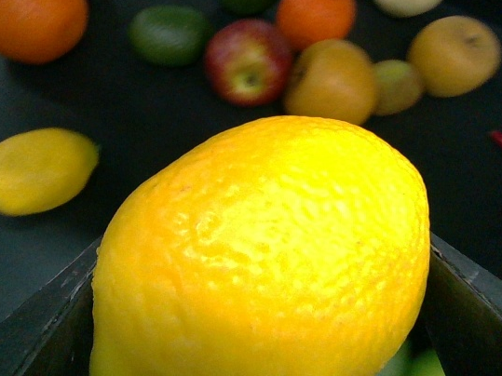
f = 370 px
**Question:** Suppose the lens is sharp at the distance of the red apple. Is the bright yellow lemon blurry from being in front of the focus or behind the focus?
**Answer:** in front of the focus

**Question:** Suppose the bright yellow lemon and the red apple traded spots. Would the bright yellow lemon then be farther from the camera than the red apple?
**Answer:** yes

